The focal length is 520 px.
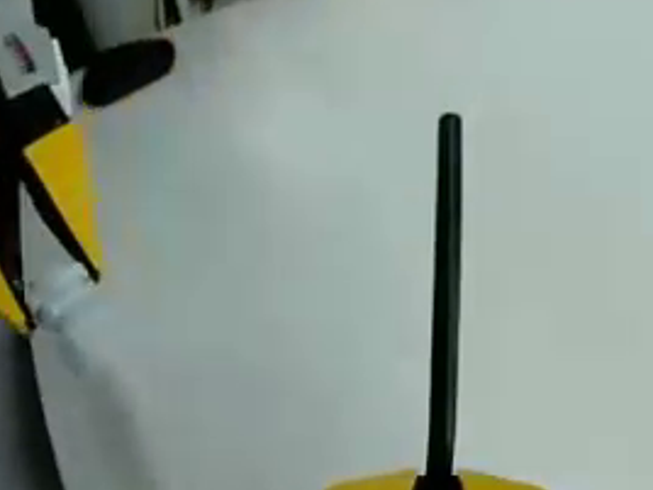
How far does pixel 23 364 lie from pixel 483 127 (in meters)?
0.36

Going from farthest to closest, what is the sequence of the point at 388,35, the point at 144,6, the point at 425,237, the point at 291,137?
the point at 144,6 > the point at 388,35 > the point at 291,137 > the point at 425,237

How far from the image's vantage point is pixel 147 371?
272 mm

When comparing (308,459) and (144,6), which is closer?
(308,459)

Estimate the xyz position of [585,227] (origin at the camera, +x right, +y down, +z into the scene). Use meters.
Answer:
(0.161, -0.010, 0.293)

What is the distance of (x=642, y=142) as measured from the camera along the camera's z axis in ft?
1.10

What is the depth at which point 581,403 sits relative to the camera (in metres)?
0.23

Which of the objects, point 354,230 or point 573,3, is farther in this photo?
point 573,3

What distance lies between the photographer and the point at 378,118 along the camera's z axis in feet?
1.24

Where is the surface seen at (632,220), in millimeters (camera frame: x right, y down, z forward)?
(196, -15, 291)

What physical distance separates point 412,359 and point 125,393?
159 mm

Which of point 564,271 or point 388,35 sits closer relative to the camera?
point 564,271

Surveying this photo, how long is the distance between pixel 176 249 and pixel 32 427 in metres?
0.15

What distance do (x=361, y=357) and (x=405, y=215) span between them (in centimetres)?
9.8

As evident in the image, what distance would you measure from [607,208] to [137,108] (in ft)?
1.27

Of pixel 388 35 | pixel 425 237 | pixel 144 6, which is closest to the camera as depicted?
pixel 425 237

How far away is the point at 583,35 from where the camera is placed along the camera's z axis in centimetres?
43.4

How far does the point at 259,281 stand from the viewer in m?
0.30

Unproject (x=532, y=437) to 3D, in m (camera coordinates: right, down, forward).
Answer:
(0.095, 0.094, 0.221)

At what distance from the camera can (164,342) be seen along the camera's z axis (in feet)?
0.92

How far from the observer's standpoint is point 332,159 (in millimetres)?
355

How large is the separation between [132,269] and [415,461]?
0.21 m

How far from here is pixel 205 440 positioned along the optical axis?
0.24 meters
